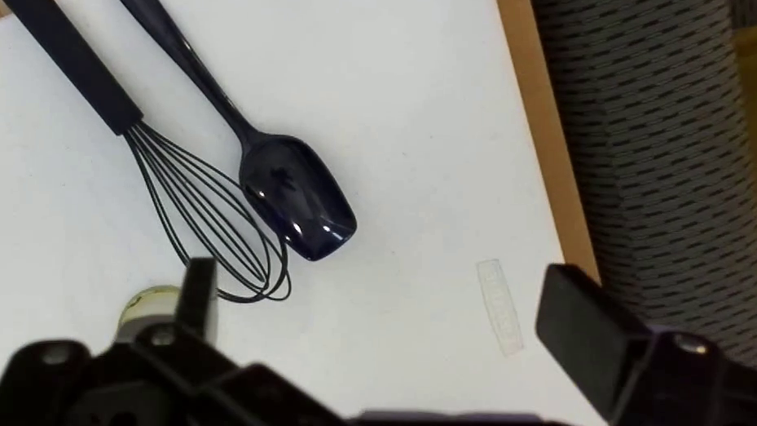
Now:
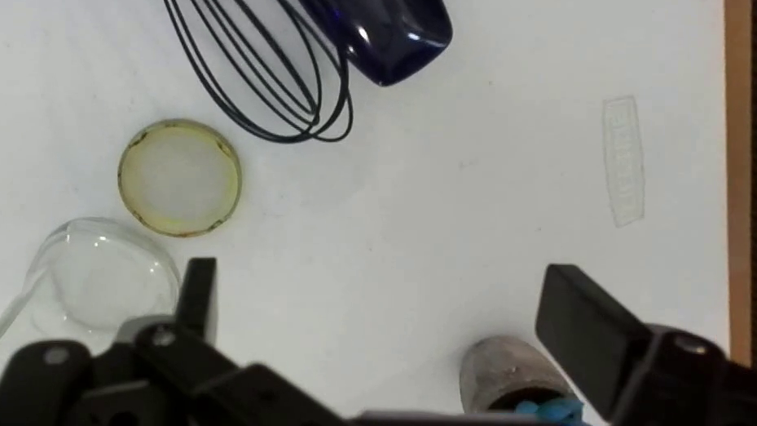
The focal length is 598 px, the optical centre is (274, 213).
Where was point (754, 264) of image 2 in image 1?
hidden
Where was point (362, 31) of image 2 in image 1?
[295, 225]
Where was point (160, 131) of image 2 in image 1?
[151, 295]
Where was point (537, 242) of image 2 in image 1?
[443, 367]
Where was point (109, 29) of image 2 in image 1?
[115, 225]
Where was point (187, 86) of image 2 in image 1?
[172, 263]
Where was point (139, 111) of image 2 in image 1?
[135, 282]
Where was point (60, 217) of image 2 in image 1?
hidden
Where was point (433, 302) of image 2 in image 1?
hidden
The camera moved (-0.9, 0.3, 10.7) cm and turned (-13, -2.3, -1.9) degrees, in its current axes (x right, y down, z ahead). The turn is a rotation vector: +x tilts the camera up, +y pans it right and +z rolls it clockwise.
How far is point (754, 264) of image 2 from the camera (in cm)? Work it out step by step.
Match in image 1: hidden, so can't triangulate
Depth ≈ 40.9 cm
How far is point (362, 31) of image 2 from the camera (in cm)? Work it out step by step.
Match in image 1: (295, 225)
Lens distortion: small
With the camera's turn undone = (295, 225) rotated by (13, 2.3, 1.9) degrees = (322, 89)
Disparity in y = 89 − 31 = 58 px
Pixels from centre = 89 − 213 = -124 px
Depth = (focal length × move down − pixels from centre × move ahead) / disparity = (598 × 0.3 − (-124) × 10.7) / 58 = (179.4 − (-1326.8)) / 58 = 1506.2 / 58 = 26.0 cm
